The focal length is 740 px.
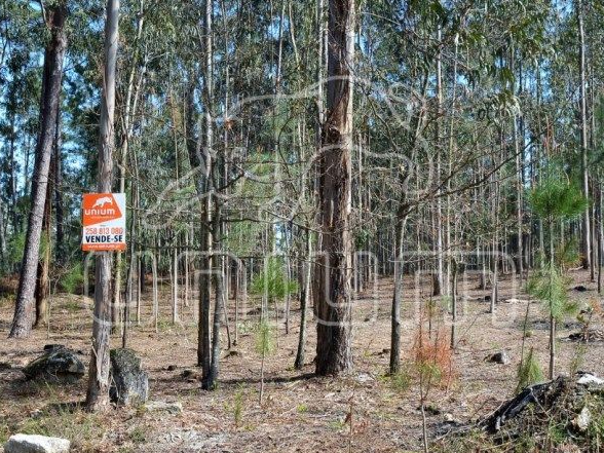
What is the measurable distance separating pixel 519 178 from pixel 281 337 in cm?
607

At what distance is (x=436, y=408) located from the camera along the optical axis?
7273 millimetres

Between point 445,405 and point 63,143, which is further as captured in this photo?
point 63,143

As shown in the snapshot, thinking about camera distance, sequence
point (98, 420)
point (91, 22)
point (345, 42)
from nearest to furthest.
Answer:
point (98, 420) < point (345, 42) < point (91, 22)

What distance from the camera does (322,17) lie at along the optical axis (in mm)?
12857

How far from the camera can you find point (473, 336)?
43.6 feet

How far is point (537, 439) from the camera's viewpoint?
5.41 meters

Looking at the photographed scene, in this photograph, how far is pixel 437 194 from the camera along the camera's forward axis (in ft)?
26.1

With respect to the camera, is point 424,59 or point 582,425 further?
point 424,59

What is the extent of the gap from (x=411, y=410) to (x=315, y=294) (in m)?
3.21

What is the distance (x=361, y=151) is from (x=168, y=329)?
842 cm

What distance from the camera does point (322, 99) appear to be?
1119cm

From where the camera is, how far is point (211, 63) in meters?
8.86

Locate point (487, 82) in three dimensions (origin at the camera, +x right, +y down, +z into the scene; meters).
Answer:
(2.31, -1.79, 9.14)

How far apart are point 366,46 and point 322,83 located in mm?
5396

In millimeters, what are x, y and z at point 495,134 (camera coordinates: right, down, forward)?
(2954, -1413, 11243)

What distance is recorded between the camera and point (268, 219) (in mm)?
9071

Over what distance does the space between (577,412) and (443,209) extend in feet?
24.7

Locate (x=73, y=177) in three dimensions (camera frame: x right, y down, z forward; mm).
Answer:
(-9960, -2163, 32381)

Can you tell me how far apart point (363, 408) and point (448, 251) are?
13.1 feet

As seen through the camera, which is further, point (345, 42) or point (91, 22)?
point (91, 22)

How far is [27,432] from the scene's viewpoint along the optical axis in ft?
24.0

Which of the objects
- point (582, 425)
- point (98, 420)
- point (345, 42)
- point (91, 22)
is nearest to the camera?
point (582, 425)
